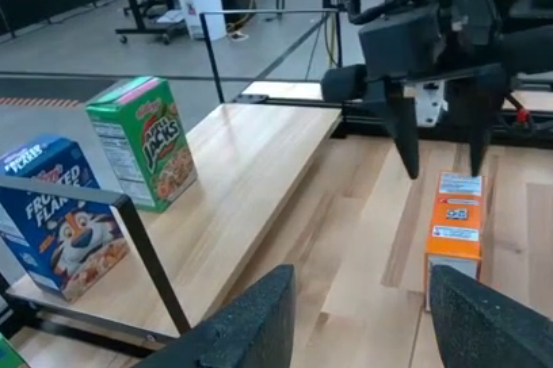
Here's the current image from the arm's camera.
The way the blue cereal box at pixel (63,236) must go, vertically in the frame, to land at the green cereal box at pixel (132,112) is up.
For horizontal centring in the image, the blue cereal box at pixel (63,236) has to move to the right.
